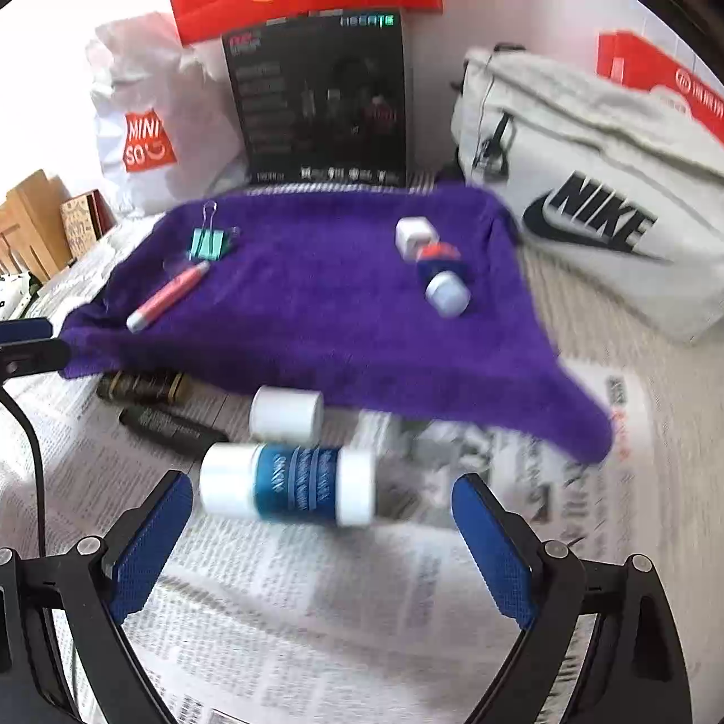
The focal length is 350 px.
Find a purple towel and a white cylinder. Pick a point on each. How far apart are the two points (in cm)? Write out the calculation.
Purple towel: at (314, 301), depth ≈ 24.2 cm
White cylinder: at (327, 485), depth ≈ 13.2 cm
Gap across the image ≈ 9.8 cm
Depth gap = 24.2 - 13.2 = 11.0 cm
Straight-line distance = √(gap across the image² + depth gap²) = √(9.8² + 11.0²) = 14.7 cm
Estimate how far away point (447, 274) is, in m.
0.212
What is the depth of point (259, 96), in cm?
30.5
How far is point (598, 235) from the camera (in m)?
0.198
